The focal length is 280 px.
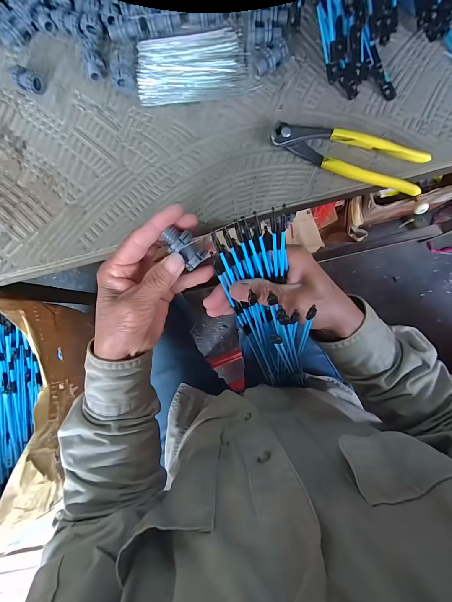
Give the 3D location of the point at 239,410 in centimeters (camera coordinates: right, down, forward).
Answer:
(1.9, 15.6, 39.7)

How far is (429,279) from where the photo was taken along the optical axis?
0.994 metres

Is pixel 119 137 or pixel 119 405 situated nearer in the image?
pixel 119 405

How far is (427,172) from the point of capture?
31.0 centimetres

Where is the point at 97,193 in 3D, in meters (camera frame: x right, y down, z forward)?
(-0.150, -0.125, 0.324)

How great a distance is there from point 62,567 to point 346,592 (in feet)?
0.646

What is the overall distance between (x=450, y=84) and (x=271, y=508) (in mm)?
451

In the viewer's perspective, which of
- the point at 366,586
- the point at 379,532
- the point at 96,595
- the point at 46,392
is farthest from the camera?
the point at 46,392

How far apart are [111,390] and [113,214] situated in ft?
0.639

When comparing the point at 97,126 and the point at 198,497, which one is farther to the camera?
the point at 97,126

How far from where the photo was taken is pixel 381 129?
1.017 ft

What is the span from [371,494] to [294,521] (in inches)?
2.07

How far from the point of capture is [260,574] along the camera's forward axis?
0.142 meters

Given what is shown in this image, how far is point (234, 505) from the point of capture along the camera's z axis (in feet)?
0.616

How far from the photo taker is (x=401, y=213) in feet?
3.081

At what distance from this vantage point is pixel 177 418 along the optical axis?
0.461 m

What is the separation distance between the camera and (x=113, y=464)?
0.260 metres

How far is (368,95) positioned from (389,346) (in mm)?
280

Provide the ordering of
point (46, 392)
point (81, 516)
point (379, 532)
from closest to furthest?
point (379, 532)
point (81, 516)
point (46, 392)

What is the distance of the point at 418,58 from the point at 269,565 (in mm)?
485

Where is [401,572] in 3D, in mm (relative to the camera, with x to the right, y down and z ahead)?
(82, 128, 131)

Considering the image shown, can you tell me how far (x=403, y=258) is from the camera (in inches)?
39.54
